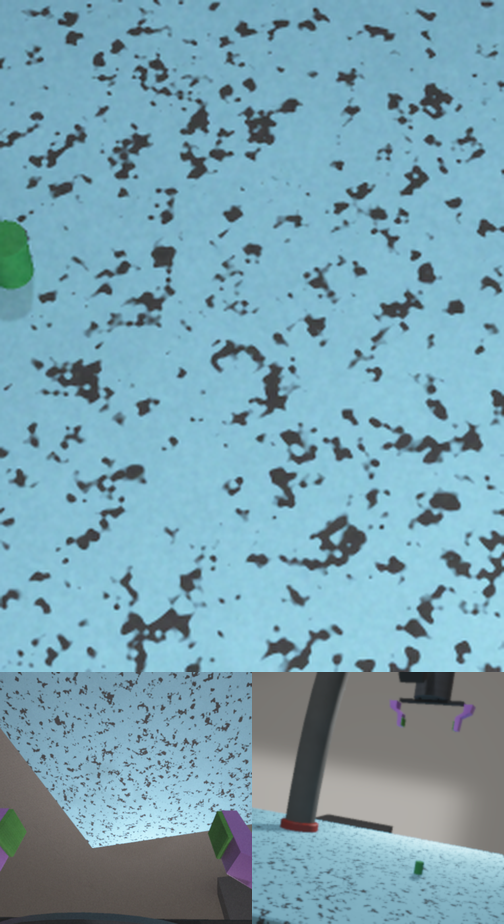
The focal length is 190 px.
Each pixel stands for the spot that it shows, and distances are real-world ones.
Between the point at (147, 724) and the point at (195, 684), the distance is 8.9 centimeters.
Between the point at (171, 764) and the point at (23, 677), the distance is 27.4 centimeters.
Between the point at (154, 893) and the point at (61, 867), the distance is 132.2 centimeters.
